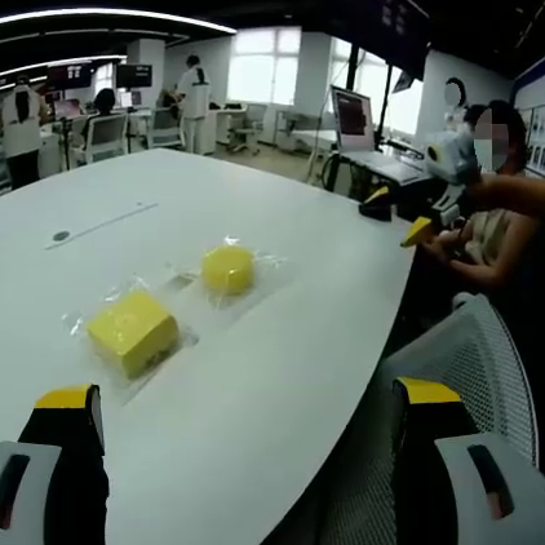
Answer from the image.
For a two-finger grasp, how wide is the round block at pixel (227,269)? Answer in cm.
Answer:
Around 7.5cm across.
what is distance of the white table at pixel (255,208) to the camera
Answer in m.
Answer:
0.649m.
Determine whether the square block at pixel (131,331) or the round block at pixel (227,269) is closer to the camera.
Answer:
The square block is closer to the camera.
